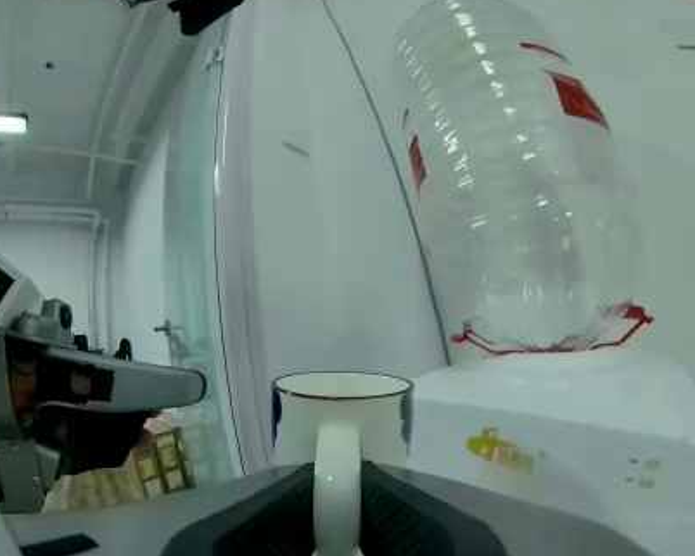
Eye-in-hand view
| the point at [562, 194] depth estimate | 21.4cm |
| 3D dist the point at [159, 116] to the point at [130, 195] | 101.8cm |
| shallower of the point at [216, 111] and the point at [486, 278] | the point at [486, 278] |
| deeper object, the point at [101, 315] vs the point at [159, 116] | the point at [101, 315] |
